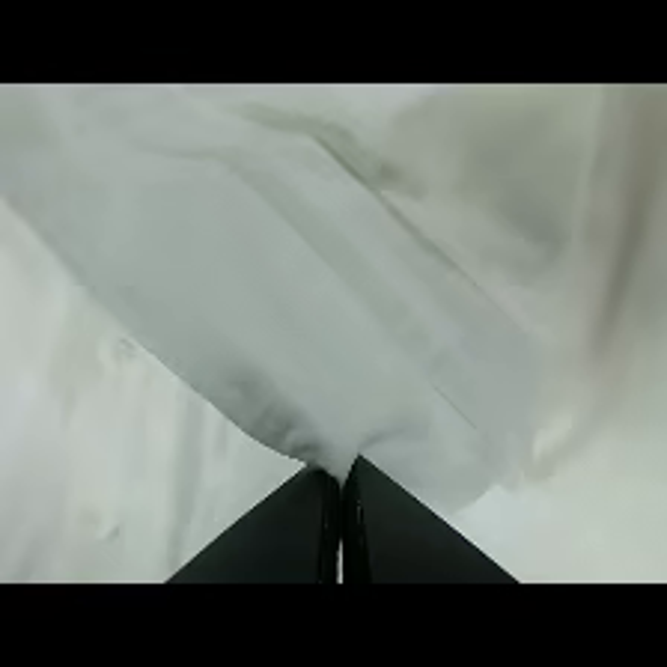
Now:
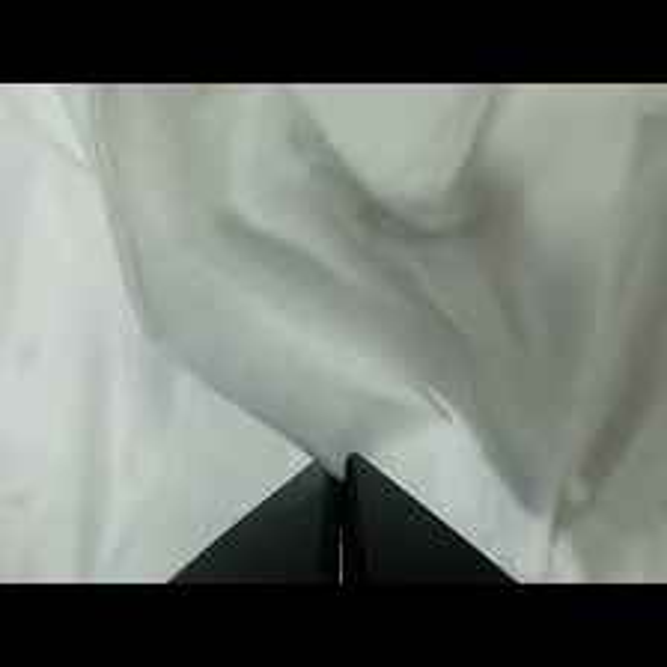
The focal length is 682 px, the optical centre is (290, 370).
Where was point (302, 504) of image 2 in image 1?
on the gripper
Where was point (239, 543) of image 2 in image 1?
on the gripper
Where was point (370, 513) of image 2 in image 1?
on the gripper
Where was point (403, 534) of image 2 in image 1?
on the gripper
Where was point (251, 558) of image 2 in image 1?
on the gripper
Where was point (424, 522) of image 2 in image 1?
on the gripper
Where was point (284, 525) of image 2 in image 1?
on the gripper
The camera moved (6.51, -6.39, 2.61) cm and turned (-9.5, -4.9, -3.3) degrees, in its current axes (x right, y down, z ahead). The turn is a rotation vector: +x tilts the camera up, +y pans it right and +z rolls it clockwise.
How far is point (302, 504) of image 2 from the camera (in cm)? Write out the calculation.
Same point in image 1: it moves with the camera, so can't triangulate
Depth by eye ≈ 13.1 cm
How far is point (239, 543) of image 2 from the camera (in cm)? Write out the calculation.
Same point in image 1: it moves with the camera, so can't triangulate
Depth by eye ≈ 11.3 cm
